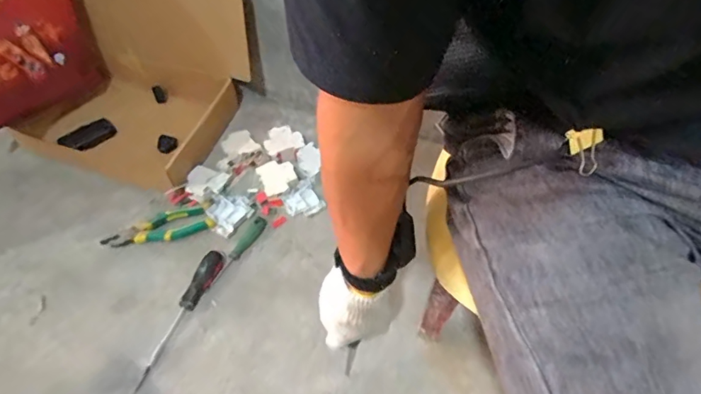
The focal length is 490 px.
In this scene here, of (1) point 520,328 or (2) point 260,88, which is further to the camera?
(2) point 260,88

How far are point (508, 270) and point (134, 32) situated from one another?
0.98 meters

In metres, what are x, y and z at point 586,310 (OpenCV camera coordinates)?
(0.150, 0.072, 0.312)

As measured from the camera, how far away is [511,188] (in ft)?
1.18

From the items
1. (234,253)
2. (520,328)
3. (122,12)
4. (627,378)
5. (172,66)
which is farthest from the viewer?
(172,66)

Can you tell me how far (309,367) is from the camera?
0.75m

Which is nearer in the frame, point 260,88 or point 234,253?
point 234,253

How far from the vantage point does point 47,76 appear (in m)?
0.99

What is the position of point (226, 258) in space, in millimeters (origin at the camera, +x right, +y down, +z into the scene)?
(-217, 108, 862)

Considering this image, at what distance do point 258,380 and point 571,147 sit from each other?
594mm

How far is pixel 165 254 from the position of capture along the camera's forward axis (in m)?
0.88

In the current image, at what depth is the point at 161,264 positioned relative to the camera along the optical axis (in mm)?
863

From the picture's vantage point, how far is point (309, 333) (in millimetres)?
775

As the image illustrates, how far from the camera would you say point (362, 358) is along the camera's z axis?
0.75 meters

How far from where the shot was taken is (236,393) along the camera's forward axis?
0.72 metres

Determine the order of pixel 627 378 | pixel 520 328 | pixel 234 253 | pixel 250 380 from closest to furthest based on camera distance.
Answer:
pixel 627 378
pixel 520 328
pixel 250 380
pixel 234 253

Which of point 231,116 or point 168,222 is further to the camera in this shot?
point 231,116

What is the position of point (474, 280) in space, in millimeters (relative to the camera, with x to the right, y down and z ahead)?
(100, 68, 396)

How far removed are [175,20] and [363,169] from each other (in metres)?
0.87

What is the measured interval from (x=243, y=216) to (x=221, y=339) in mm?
239

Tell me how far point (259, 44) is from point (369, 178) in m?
0.67

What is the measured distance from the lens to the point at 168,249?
2.894ft

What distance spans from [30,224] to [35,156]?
0.19 meters
